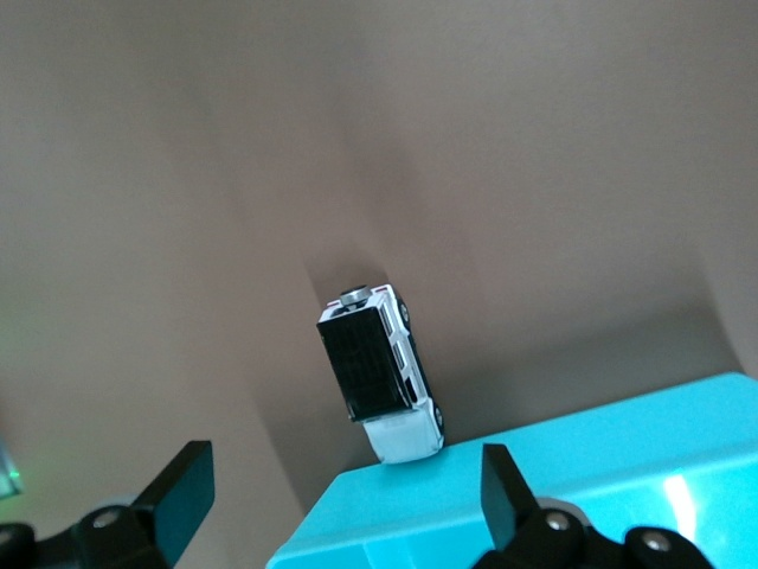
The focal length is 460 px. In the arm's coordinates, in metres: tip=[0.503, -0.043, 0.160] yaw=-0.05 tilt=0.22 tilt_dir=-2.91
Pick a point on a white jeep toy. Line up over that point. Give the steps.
White jeep toy: pixel (381, 373)
Going straight down, the gripper lands at: (404, 348)
Offset right in the image ≈ -0.011 m
Offset up in the image ≈ -0.012 m
Image right, in the arm's axes = (cos(yaw), sin(yaw)) = (cos(-0.05), sin(-0.05)) = (0.999, -0.050)
Image up, in the arm's axes = (-sin(yaw), cos(yaw)) = (0.050, 0.999)
Move = offset right × image right + offset up × image up = -0.011 × (0.999, -0.050) + (-0.012) × (0.050, 0.999) = (-0.012, -0.011) m
New position = tip + move = (0.503, -0.043) + (-0.012, -0.011) = (0.491, -0.054) m
Length of the move = √((-0.012)² + (-0.011)²) = 0.016 m
Already lined up (within 0.02 m)? 0.016 < 0.02, so yes
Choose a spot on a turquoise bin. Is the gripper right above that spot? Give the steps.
Turquoise bin: pixel (592, 460)
Going straight down, the gripper lands at: (404, 348)
Offset right in the image ≈ 0.104 m
Offset up in the image ≈ -0.044 m
Image right, in the arm's axes = (cos(yaw), sin(yaw)) = (cos(-0.05), sin(-0.05)) = (0.999, -0.050)
Image up, in the arm's axes = (-sin(yaw), cos(yaw)) = (0.050, 0.999)
Move = offset right × image right + offset up × image up = 0.104 × (0.999, -0.050) + (-0.044) × (0.050, 0.999) = (0.102, -0.049) m
New position = tip + move = (0.503, -0.043) + (0.102, -0.049) = (0.605, -0.092) m
Length of the move = √(0.102² + (-0.049)²) = 0.113 m
Lined up (within 0.02 m)? 0.113 ≥ 0.02, so no
